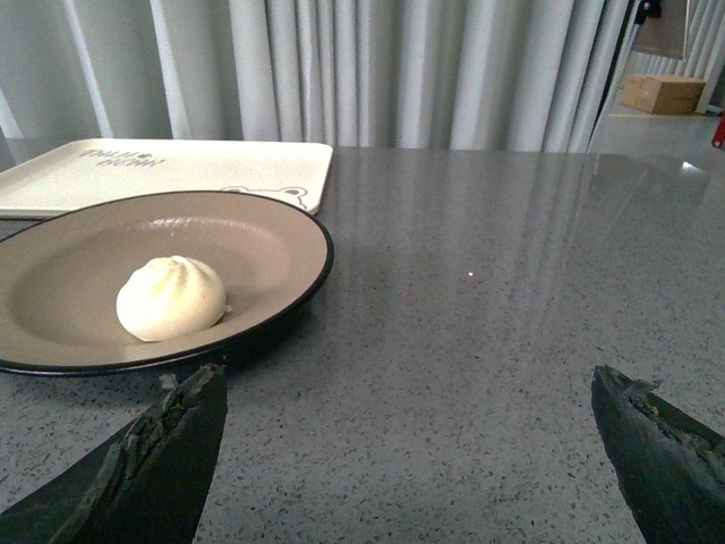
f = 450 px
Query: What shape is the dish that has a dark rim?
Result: The dark-rimmed dish is round.
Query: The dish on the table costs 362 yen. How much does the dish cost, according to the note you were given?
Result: The dish costs 362 yen.
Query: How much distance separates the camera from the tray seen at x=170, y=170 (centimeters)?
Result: about 59.1 centimetres
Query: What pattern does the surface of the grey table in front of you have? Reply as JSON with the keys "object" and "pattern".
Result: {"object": "table", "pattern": "speckled"}
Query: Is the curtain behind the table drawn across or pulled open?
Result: The curtain is drawn across behind most of the table.
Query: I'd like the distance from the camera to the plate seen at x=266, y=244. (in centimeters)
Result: about 33.4 centimetres
